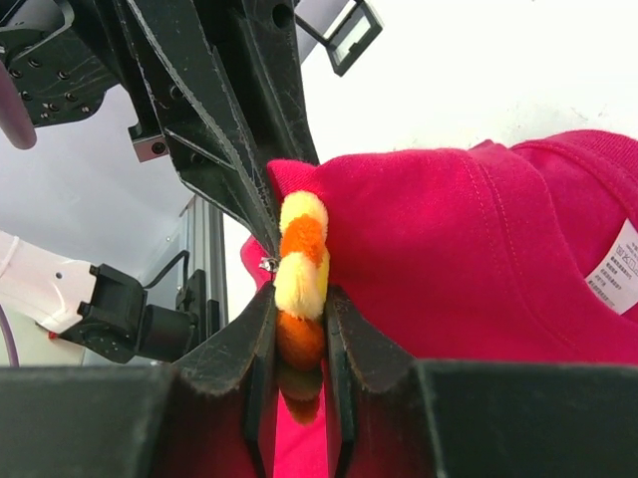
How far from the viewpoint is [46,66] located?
0.222 metres

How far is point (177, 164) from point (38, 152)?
1.967 ft

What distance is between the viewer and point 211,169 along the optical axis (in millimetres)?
182

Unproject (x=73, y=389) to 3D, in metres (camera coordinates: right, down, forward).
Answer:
(-0.019, 0.011, 0.032)

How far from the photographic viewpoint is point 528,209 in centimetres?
15.3

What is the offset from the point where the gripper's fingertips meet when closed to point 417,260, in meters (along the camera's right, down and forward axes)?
(0.040, -0.011, 0.002)

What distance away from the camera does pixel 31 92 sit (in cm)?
23.4

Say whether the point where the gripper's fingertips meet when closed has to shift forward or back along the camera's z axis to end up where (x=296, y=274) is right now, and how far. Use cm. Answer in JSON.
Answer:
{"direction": "back", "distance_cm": 4.0}

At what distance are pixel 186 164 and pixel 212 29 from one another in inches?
2.23

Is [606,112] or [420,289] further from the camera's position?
[606,112]

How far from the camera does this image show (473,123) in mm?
313

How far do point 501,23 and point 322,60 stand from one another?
270 mm

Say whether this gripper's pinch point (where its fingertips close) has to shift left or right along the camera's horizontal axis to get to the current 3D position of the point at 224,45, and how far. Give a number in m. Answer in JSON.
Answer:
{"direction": "left", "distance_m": 0.028}

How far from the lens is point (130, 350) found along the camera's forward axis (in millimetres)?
475

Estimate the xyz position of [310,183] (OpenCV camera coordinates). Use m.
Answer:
(-0.003, -0.018, 0.141)

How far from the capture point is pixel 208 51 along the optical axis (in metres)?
0.137

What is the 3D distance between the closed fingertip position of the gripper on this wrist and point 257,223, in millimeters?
30

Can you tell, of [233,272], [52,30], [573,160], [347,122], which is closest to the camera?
[573,160]

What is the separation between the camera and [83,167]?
0.675m

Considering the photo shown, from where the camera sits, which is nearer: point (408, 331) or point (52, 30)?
point (408, 331)

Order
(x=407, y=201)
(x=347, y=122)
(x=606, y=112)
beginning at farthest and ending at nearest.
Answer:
(x=347, y=122)
(x=606, y=112)
(x=407, y=201)

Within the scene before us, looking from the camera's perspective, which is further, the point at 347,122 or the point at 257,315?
the point at 347,122

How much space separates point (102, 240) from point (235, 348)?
795 mm

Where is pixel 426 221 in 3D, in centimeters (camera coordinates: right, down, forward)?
(3.7, -0.6, 14.9)

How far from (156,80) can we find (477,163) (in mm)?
122

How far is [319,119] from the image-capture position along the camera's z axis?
50.0 cm

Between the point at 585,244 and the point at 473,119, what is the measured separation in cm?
16.6
